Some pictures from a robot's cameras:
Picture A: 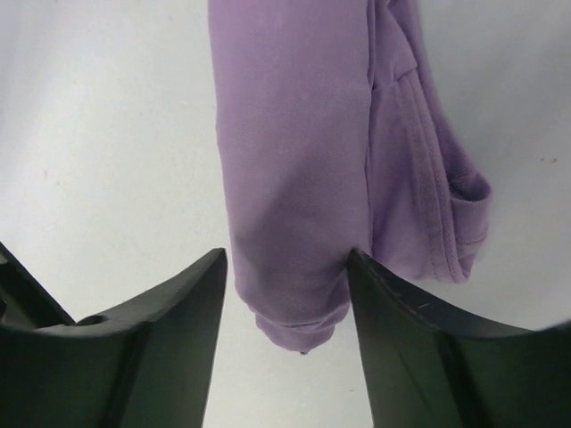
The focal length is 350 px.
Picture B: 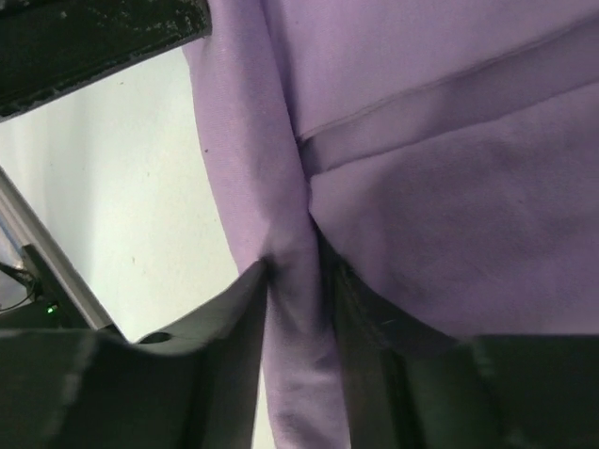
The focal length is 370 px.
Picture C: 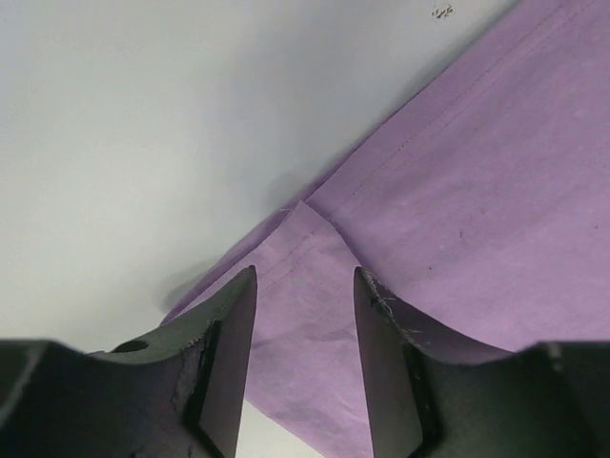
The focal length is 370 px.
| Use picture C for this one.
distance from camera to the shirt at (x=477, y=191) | 0.17 m. |
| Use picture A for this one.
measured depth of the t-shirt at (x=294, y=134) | 0.13 m. |
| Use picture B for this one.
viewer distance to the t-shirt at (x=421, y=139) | 0.12 m. |
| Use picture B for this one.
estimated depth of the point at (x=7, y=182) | 0.46 m. |
